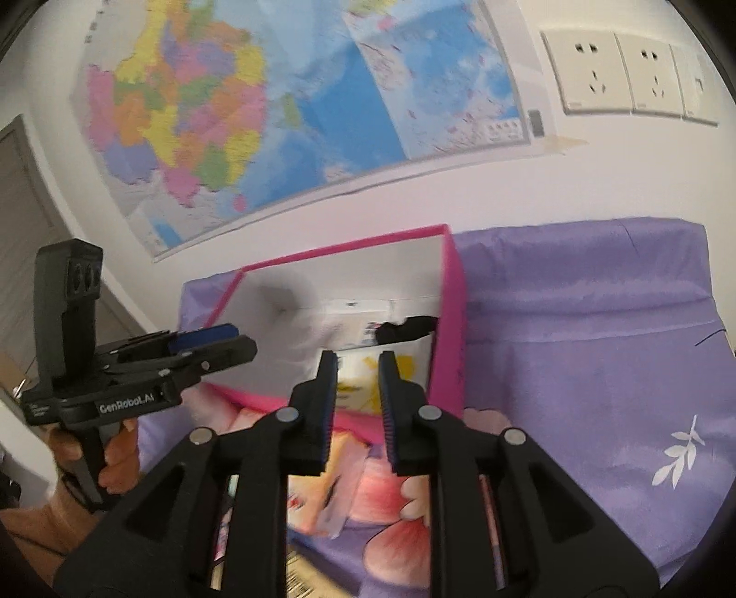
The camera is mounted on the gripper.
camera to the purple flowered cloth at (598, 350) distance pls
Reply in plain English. The purple flowered cloth at (598, 350) sits about 18.7cm away.
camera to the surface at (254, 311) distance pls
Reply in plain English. The surface at (254, 311) sits about 38.4cm away.
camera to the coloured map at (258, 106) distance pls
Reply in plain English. The coloured map at (258, 106) sits about 27.9cm away.
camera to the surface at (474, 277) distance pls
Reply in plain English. The surface at (474, 277) sits about 30.4cm away.
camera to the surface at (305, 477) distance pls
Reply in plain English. The surface at (305, 477) sits about 17.3cm away.
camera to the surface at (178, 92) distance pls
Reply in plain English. The surface at (178, 92) sits about 28.1cm away.
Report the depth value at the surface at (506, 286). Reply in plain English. Roughly 29.0cm.
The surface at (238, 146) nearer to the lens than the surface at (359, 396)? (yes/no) No
